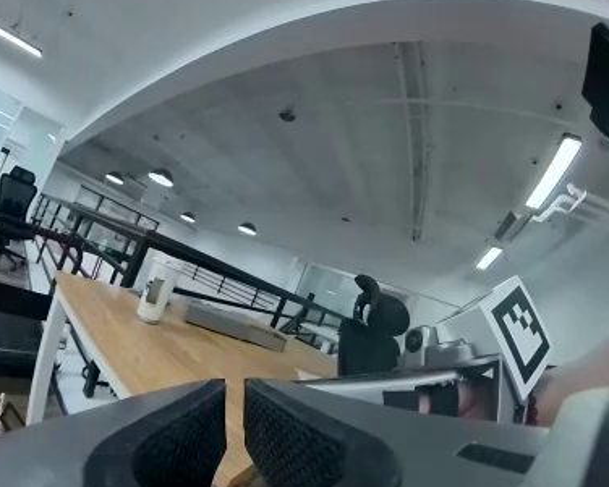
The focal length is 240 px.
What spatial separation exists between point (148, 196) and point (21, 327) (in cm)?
503.4

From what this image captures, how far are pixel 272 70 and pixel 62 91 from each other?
151.51 inches

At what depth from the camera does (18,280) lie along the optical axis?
130.2cm

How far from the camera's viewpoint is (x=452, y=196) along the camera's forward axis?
3.930 meters

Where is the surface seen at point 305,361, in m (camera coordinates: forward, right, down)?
(0.883, 0.019, 0.444)

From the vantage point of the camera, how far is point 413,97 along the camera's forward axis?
2.541m

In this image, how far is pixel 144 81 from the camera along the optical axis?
1699 millimetres

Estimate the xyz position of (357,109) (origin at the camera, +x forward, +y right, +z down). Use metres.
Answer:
(2.977, 0.716, -1.660)

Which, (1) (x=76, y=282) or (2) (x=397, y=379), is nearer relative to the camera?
(2) (x=397, y=379)

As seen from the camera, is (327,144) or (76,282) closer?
(76,282)

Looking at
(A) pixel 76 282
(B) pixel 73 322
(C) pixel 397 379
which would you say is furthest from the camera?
(A) pixel 76 282

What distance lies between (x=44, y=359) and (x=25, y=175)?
9.577 feet

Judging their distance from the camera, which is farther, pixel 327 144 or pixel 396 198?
pixel 396 198

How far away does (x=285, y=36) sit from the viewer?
3.423 ft

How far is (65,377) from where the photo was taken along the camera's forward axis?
0.743 m

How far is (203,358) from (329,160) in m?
4.083

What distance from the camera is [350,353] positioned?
63.4 centimetres

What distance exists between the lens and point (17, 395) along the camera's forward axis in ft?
1.550

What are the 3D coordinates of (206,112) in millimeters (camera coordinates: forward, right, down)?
(3622, -1516, -2246)

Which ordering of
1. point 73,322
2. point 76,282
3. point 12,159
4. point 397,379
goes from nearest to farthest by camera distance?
point 397,379 → point 73,322 → point 76,282 → point 12,159

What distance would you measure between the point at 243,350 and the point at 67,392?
38.43 inches

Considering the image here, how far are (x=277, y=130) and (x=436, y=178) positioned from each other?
8.312ft

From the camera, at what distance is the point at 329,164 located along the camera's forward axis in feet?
14.020
